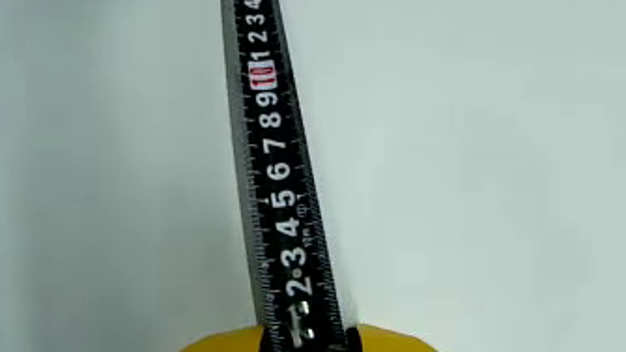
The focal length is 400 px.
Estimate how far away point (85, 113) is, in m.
0.159
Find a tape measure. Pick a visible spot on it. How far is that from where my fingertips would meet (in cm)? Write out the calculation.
Where the fingertips would meet: at (322, 311), depth ≈ 12.5 cm
Tape measure: at (279, 199), depth ≈ 13.5 cm
Forward = object depth - fingertip depth = 13.5 - 12.5 = 1.0 cm
Right of the fingertips ≈ -1.5 cm
Down from the fingertips ≈ -3.8 cm
Distance = √(forward² + right² + down²) = √(1.0² + (-1.5)² + (-3.8)²) = 4.2 cm
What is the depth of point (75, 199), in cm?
14.4
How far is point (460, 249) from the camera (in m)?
0.139
